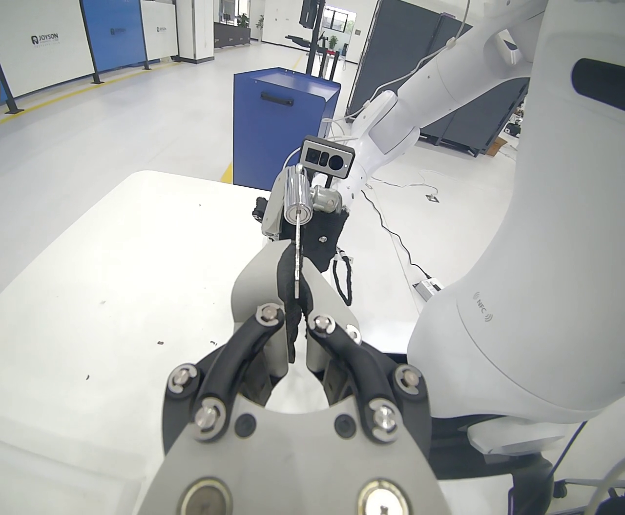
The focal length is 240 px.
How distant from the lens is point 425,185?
8.677ft

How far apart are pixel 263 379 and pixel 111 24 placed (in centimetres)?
526.3

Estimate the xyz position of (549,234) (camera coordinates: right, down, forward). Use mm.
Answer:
(223, -24, 193)

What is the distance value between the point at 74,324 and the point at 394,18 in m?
4.255

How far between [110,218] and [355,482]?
685 mm

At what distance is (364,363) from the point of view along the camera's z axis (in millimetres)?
75

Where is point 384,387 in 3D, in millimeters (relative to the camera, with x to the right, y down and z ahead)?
(25, 37, 67)

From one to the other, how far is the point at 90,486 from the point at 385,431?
1.246 feet

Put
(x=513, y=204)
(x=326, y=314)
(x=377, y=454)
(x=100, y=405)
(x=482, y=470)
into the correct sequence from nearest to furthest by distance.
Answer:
(x=377, y=454)
(x=326, y=314)
(x=513, y=204)
(x=100, y=405)
(x=482, y=470)

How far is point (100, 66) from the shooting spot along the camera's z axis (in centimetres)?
304.9

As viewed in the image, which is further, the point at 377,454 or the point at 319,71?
the point at 319,71

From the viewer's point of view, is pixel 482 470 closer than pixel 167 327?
No

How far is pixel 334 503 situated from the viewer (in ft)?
0.148

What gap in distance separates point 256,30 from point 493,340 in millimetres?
8098

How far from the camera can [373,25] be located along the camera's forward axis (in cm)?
284.1

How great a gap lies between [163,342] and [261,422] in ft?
1.246

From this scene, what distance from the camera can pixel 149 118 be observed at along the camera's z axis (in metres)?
2.480

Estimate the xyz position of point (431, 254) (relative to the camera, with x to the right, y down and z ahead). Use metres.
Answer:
(0.995, -0.048, 1.732)

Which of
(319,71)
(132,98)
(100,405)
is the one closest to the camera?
(100,405)

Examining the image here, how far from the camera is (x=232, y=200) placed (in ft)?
2.213

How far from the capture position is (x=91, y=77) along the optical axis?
3.115m

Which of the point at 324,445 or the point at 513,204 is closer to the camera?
the point at 324,445

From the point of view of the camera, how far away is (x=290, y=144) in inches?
42.46
